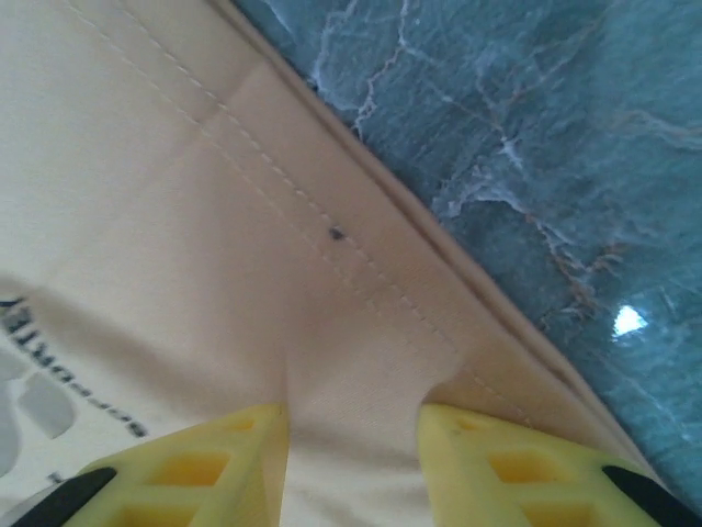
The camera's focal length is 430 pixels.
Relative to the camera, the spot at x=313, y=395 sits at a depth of 9cm.
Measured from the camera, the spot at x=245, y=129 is 8cm away.
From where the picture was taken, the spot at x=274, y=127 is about 7cm away.
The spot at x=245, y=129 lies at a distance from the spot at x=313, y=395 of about 6cm.
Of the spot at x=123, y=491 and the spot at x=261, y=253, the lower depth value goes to the spot at x=123, y=491.
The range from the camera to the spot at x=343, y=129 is 7cm.
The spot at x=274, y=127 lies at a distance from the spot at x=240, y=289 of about 3cm.
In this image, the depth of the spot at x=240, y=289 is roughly 9cm.
